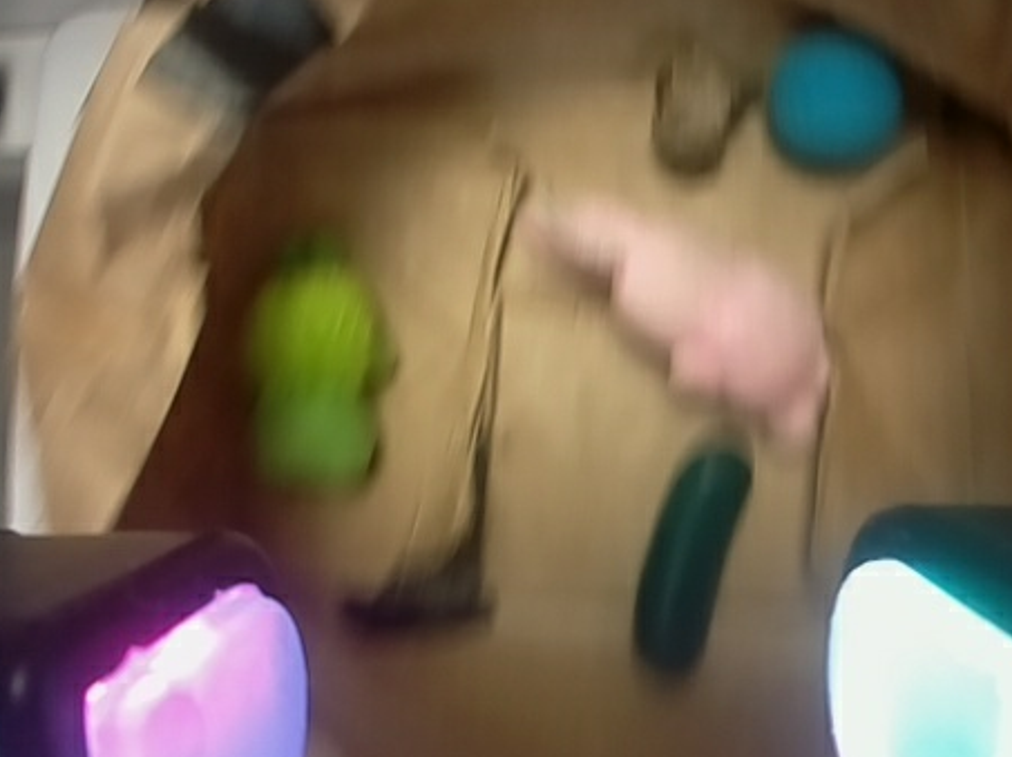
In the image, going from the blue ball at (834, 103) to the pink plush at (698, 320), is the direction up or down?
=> Down
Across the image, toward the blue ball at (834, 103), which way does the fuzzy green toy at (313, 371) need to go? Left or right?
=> Right
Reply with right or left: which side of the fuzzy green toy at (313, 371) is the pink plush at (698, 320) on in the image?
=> Right
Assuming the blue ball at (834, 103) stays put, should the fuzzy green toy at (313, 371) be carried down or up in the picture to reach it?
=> Up
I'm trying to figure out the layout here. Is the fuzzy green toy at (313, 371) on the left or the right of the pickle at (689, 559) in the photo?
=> Left
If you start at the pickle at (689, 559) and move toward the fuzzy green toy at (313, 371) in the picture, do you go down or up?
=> Up
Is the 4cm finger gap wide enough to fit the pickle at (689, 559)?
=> Yes
